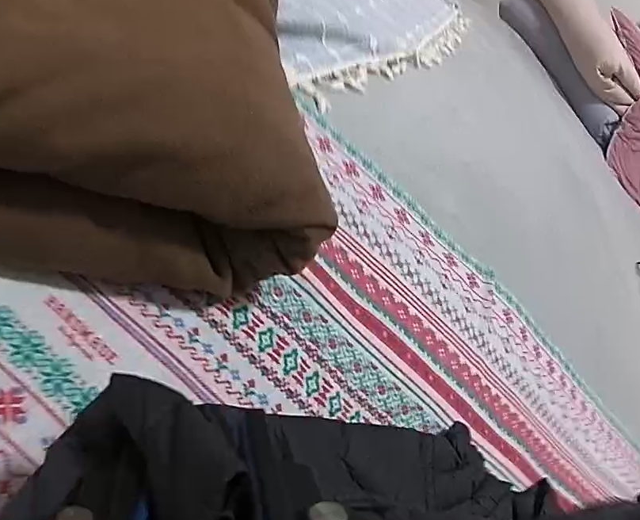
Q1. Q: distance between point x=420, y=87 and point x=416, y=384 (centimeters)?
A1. 39.7 cm

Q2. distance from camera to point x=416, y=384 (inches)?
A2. 11.4 in

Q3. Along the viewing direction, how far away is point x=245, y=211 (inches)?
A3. 6.9 in

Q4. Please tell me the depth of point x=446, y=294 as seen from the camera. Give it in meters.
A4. 0.364 m

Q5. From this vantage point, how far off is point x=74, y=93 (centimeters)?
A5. 13.3 cm

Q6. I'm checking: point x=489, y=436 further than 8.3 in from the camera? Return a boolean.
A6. True

